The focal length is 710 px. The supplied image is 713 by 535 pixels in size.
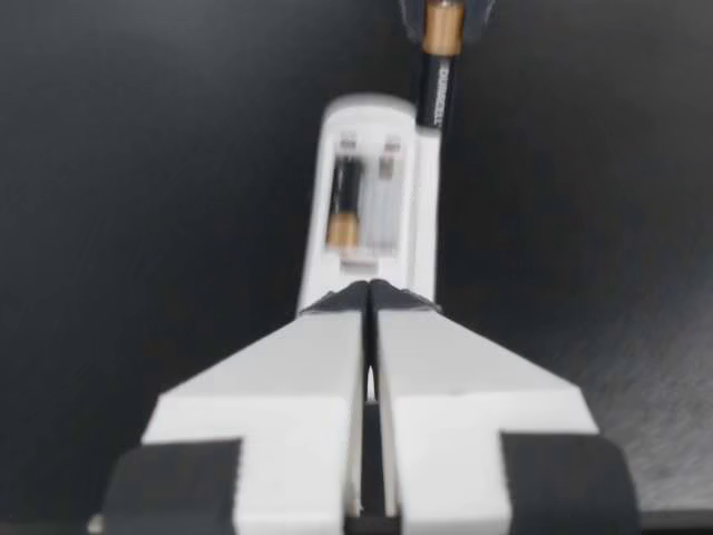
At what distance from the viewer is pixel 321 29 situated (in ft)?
1.24

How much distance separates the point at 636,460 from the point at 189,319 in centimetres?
19.5

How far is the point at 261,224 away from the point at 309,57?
0.10 meters

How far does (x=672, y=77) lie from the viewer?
0.37m

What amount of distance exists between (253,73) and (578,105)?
0.17 meters

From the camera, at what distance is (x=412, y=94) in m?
0.36

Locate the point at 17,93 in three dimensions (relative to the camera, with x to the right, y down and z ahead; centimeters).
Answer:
(-18.2, -8.6, 35.7)

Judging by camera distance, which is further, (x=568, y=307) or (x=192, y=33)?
(x=192, y=33)

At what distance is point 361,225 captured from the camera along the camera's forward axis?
306mm

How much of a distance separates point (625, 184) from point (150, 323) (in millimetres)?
227

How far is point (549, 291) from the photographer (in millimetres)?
316

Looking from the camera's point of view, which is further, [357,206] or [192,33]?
[192,33]

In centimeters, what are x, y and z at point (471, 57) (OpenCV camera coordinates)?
(4.9, -10.8, 37.2)

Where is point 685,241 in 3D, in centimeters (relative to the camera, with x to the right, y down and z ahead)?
(14.1, -1.0, 32.6)

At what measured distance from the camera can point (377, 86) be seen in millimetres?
363

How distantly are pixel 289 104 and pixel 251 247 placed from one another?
8.2cm

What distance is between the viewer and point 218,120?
352 millimetres

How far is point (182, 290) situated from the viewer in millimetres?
313

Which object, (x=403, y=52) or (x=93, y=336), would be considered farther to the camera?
(x=403, y=52)

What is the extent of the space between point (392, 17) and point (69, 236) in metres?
0.20

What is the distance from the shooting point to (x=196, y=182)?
0.34 m
